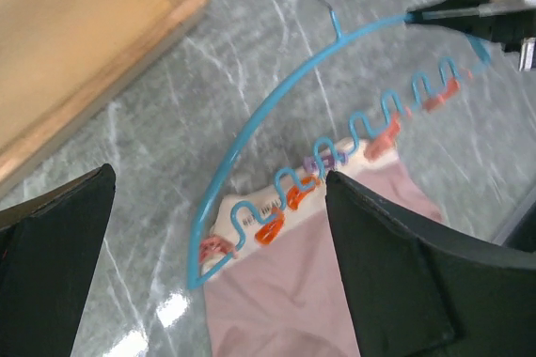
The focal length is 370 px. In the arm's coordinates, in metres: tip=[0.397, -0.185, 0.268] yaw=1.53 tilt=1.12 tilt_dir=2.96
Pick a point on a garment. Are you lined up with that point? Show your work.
Garment: at (275, 301)
Where the gripper would land, going straight down: (161, 199)
Offset right in the image ≈ 0.131 m
Offset up in the image ≈ -0.109 m
Image right, in the arm's axes = (cos(yaw), sin(yaw)) = (cos(1.53), sin(1.53)) = (0.041, 0.999)
Image up, in the arm's axes = (-sin(yaw), cos(yaw)) = (-0.999, 0.041)
Move = offset right × image right + offset up × image up = 0.131 × (0.041, 0.999) + (-0.109) × (-0.999, 0.041) = (0.114, 0.126) m
Target = tip + move = (0.397, -0.185) + (0.114, 0.126) = (0.511, -0.059) m
Distance to move = √(0.114² + 0.126²) = 0.170 m
Lined up (within 0.02 m)? 0.170 ≥ 0.02, so no
